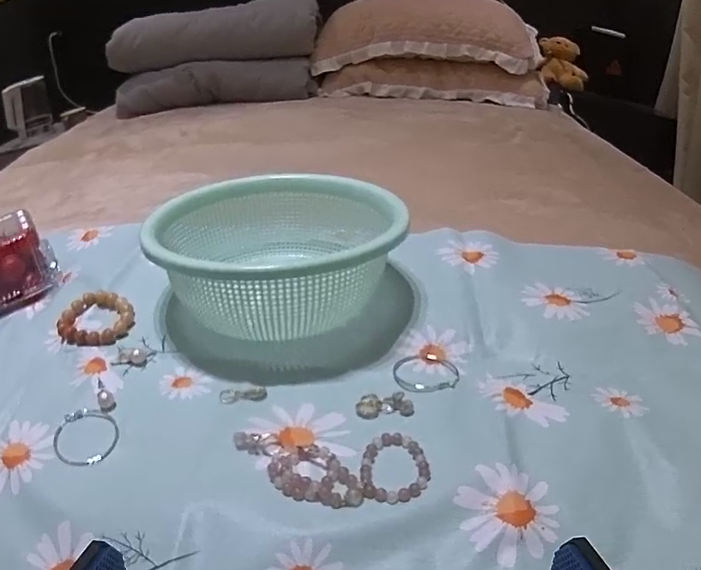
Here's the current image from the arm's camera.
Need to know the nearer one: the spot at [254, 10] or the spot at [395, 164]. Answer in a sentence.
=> Pretty sure it's the spot at [395, 164].
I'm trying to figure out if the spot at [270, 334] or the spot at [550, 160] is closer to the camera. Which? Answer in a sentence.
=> The nearer one is the spot at [270, 334].
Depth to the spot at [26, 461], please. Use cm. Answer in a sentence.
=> That's 27.8 cm.
